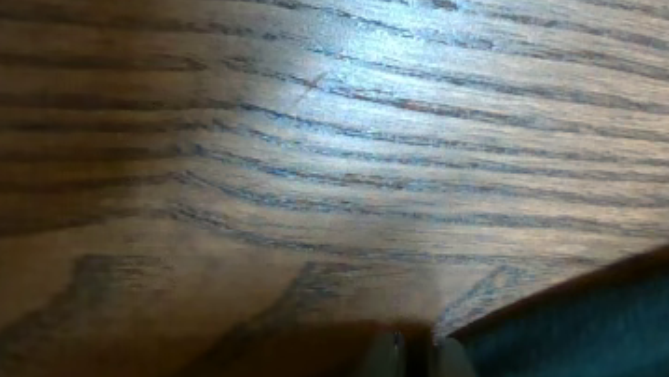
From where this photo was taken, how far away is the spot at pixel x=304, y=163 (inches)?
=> 3.5 inches or so.
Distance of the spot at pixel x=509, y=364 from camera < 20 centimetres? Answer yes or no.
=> Yes.
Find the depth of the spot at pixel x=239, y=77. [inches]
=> Maybe 3.3 inches.
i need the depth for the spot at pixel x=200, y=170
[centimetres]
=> I'd estimate 8.7 centimetres.
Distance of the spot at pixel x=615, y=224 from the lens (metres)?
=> The spot at pixel x=615, y=224 sits about 0.101 metres away.
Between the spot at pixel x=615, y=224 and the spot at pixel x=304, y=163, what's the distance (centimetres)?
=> Around 5.6 centimetres.
